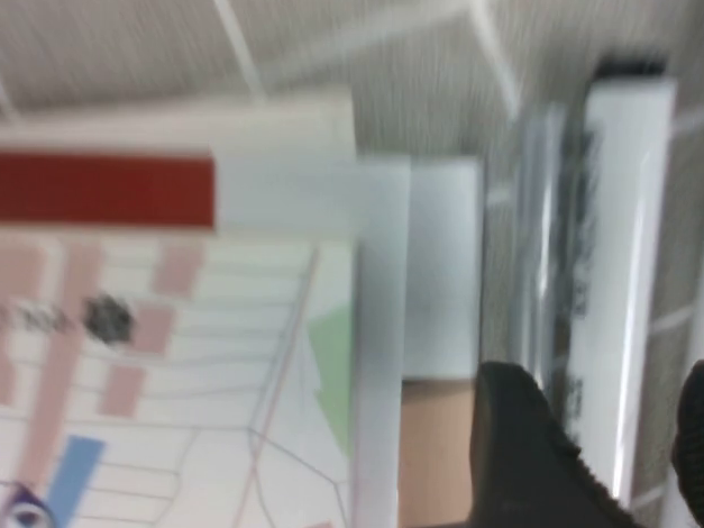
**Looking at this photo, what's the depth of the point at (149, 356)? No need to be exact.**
120 mm

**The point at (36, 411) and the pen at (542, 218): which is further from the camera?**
the pen at (542, 218)

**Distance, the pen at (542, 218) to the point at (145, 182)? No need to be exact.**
83 mm

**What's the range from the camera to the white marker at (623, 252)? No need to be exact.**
145 mm

